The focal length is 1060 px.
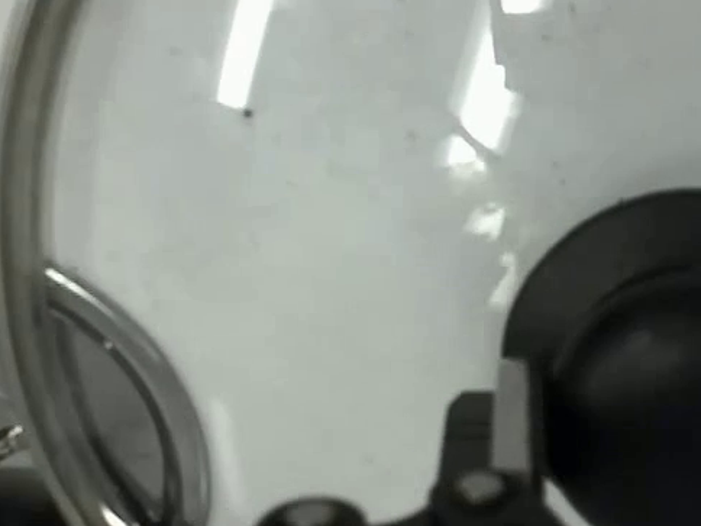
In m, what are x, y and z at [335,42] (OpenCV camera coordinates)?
(-0.002, -0.041, 0.201)

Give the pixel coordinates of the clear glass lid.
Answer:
(299, 215)

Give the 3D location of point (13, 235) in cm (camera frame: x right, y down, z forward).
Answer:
(-6.4, -0.5, 22.0)

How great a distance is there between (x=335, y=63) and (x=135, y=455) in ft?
0.31

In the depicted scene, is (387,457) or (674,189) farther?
(387,457)

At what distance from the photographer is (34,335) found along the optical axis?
22.6 centimetres

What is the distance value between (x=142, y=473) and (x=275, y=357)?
40 millimetres

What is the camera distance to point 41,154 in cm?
21.9

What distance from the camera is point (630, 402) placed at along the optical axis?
0.16 m

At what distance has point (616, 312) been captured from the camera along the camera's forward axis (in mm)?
160

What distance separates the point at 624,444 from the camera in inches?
6.24

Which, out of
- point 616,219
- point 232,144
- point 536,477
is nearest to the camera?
point 536,477

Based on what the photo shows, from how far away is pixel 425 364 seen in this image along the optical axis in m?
0.22

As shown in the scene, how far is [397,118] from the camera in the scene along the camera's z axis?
203 mm

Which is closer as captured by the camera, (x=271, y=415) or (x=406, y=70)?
(x=406, y=70)

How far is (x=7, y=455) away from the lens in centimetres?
24.4

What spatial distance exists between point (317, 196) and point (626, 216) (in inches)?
2.42

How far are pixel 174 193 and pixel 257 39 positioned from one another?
0.115 feet
